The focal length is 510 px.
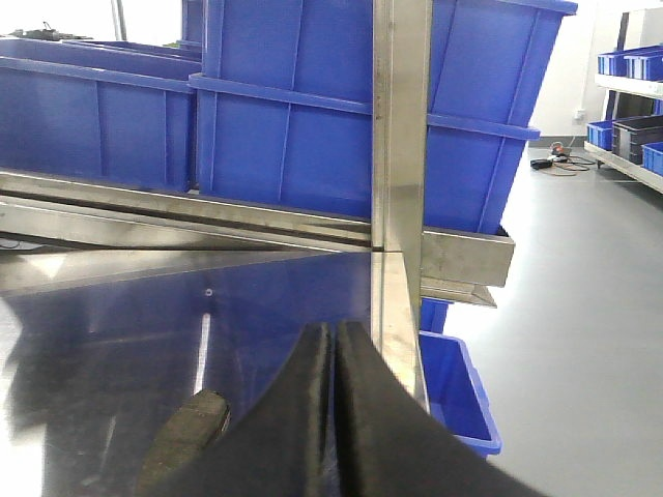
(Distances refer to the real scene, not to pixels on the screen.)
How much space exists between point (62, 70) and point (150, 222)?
249 mm

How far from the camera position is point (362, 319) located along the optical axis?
1.599 feet

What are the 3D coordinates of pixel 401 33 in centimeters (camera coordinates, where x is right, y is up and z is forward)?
(7.6, 21.5, 55.5)

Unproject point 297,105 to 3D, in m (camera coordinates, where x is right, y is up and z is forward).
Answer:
(-0.044, 0.169, 0.680)

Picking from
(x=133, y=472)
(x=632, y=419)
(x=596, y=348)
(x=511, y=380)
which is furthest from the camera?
(x=596, y=348)

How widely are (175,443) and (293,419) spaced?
281mm

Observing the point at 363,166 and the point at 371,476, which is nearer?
the point at 371,476

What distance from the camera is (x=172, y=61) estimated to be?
0.874 metres

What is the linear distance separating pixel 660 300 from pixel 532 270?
1.636 ft

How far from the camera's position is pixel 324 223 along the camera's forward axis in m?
0.689

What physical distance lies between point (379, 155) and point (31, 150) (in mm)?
535

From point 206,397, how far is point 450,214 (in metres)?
0.462

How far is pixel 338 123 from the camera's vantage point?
26.98 inches

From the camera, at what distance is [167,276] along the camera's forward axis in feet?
1.914

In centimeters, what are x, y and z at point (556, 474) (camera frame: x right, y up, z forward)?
(55.8, -60.0, 127.6)

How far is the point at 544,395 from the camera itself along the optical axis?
155.8cm

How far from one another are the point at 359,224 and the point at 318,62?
0.217 meters

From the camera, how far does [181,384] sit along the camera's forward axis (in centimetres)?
39.7

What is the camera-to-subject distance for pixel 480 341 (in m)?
1.836

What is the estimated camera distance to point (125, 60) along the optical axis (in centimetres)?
87.8

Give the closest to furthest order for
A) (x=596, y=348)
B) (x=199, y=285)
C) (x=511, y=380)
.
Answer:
(x=199, y=285) → (x=511, y=380) → (x=596, y=348)

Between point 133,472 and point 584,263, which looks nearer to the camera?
point 133,472

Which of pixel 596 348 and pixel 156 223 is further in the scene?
pixel 596 348
